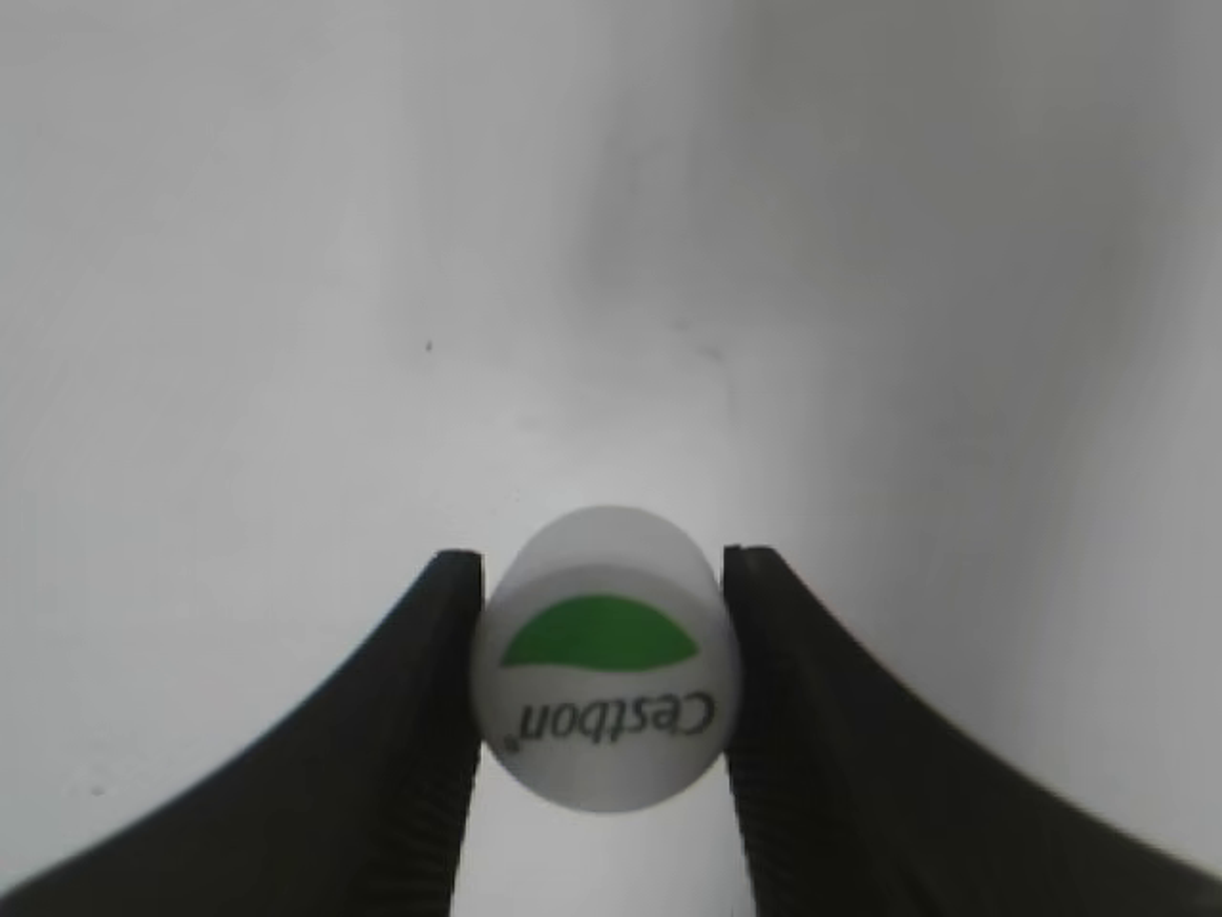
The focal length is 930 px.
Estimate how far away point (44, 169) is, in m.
0.194
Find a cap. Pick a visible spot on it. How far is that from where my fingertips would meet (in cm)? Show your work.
Where the fingertips would meet: pixel (606, 620), depth: about 12.1 cm
Cap: pixel (606, 660), depth: about 10.2 cm
Forward = object depth - fingertip depth = 10.2 - 12.1 = -1.9 cm
Right of the fingertips: about 0.0 cm
Down from the fingertips: about 0.0 cm
Distance = sqrt(forward^2 + right^2 + down^2) = sqrt((-1.9)^2 + 0.0^2 + 0.0^2) = 1.9 cm
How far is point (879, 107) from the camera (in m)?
0.174
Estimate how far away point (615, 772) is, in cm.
10.6
